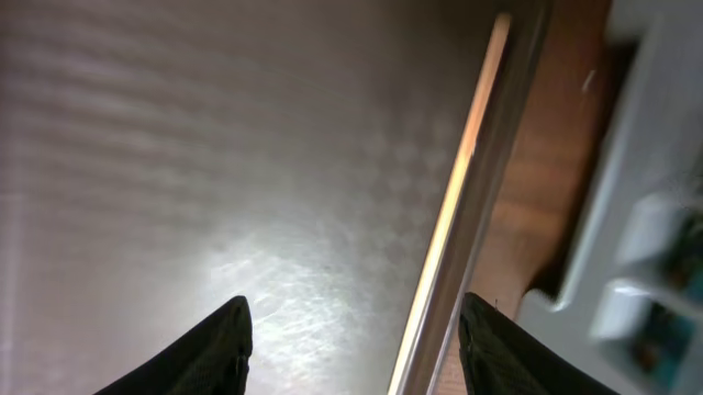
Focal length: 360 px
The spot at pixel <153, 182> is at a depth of 21 centimetres.
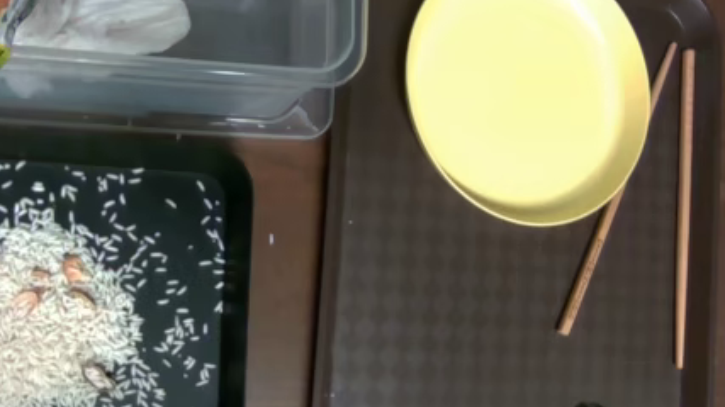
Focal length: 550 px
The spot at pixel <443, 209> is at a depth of 38 centimetres.
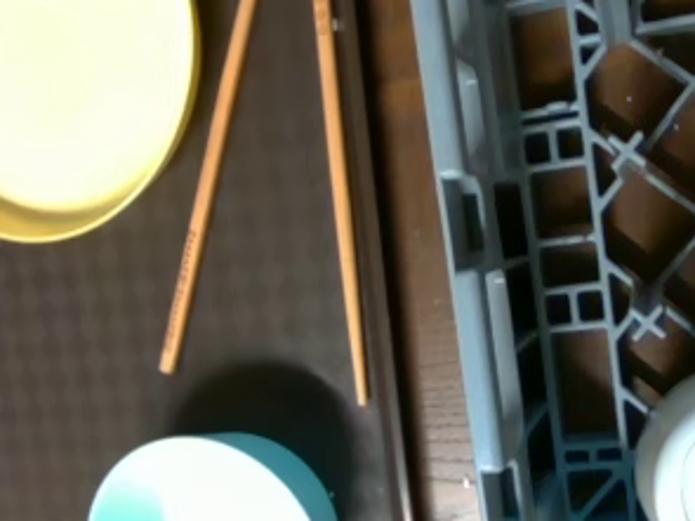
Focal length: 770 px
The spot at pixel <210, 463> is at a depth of 37 centimetres.
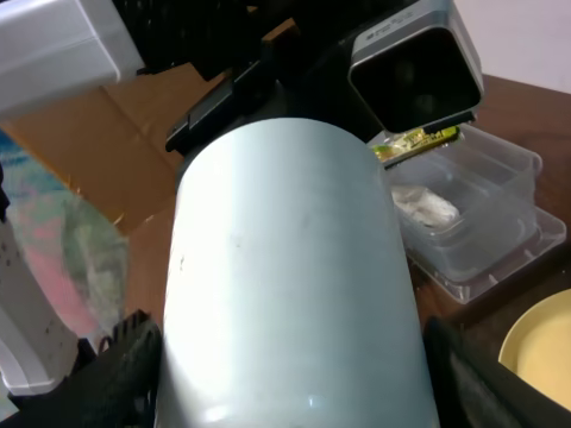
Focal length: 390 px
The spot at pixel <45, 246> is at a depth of 98 centimetres.
